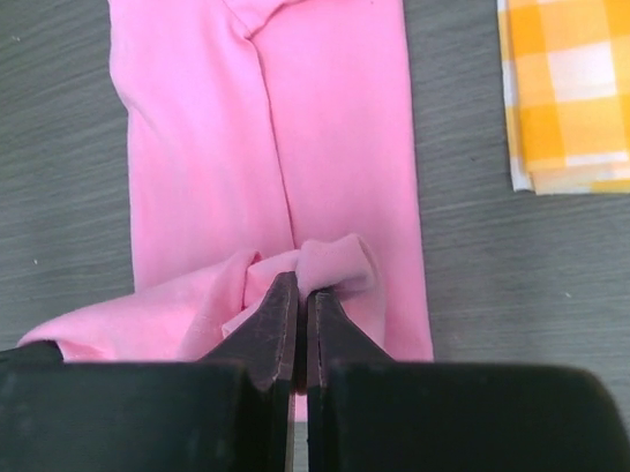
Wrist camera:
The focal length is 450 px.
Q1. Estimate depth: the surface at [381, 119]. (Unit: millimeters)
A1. The camera is 242 millimeters from the surface at [381, 119].

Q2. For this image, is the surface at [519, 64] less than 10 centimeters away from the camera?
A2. No

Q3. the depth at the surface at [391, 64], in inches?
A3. Approximately 9.5 inches.

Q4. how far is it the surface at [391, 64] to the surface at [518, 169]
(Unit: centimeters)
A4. It comes to 8.7 centimeters.

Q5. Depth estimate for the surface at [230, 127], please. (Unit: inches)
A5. It's roughly 10.5 inches from the lens.

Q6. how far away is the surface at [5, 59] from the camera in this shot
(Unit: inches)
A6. About 14.8 inches.

